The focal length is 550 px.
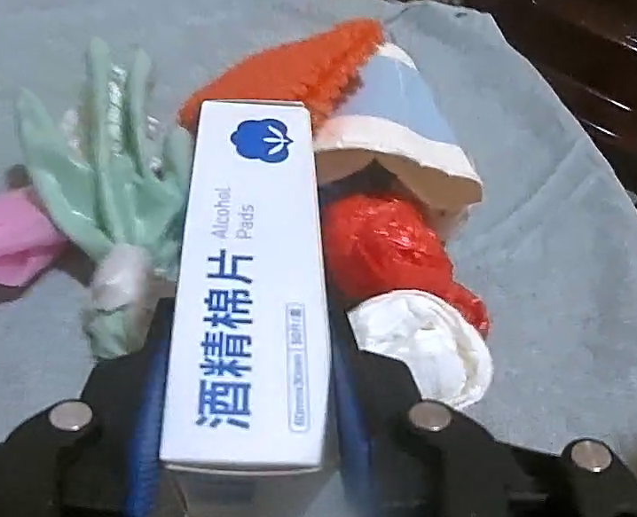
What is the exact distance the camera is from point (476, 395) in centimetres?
17.1

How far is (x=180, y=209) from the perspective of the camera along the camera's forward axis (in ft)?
0.730

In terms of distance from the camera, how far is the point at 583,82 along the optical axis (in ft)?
3.950

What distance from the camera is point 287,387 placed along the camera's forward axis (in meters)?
0.100

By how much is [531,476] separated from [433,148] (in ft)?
0.542

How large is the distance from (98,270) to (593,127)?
1.354m

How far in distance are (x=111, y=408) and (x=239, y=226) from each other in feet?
0.174

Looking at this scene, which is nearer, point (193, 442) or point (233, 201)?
point (193, 442)

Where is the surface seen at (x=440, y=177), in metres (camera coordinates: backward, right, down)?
(-0.219, 0.050, -0.032)

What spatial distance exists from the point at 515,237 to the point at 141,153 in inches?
7.81

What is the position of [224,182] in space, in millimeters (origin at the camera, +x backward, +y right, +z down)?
(-130, -23, -18)

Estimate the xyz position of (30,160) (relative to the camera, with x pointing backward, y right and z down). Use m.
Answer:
(-0.216, -0.128, -0.041)

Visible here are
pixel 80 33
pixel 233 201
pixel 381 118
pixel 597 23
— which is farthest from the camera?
pixel 597 23

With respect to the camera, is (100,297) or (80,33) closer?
(100,297)

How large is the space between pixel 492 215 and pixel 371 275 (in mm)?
126

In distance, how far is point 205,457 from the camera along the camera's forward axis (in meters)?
0.090

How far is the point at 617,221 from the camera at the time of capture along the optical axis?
0.285 meters

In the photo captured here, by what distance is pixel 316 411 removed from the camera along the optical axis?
0.098 metres

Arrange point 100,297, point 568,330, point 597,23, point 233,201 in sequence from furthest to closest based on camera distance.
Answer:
1. point 597,23
2. point 568,330
3. point 100,297
4. point 233,201

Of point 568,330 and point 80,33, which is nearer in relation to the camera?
point 568,330

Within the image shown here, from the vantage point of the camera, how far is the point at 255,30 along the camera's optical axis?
0.428 m

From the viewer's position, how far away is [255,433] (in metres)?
0.094
